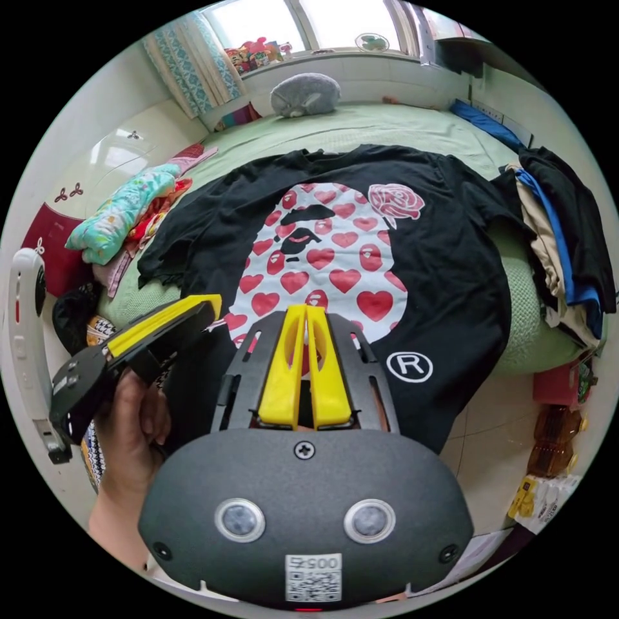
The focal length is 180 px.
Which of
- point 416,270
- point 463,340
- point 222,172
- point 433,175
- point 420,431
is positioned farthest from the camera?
point 222,172

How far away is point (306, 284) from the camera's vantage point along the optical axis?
22.7 cm

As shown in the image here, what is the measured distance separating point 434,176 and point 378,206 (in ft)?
0.491

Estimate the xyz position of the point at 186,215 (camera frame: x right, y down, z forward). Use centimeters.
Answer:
(-30.5, -24.5, 35.7)

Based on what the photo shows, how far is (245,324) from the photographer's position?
0.233 m

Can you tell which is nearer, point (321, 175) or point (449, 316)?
point (449, 316)

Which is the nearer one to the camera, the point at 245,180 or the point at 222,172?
the point at 245,180

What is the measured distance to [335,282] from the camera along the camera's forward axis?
0.216 metres

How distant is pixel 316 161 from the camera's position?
0.305m

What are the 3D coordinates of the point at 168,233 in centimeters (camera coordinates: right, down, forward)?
(-35.1, -20.2, 35.3)

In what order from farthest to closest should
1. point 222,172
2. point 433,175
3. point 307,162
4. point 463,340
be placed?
point 222,172 → point 307,162 → point 433,175 → point 463,340

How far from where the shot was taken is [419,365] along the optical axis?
0.156 meters

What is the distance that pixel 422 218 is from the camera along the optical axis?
0.217m

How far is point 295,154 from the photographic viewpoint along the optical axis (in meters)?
0.332

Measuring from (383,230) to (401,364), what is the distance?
18.2cm

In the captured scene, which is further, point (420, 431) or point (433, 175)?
point (433, 175)

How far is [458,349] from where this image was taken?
0.148 m

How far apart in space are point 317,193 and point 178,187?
2.263ft

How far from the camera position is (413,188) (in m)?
0.236

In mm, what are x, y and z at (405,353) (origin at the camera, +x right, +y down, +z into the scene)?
(101, 40, 167)

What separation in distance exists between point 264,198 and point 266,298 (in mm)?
214

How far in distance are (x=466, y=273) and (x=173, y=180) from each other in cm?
87.7

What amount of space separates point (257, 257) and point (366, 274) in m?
0.166
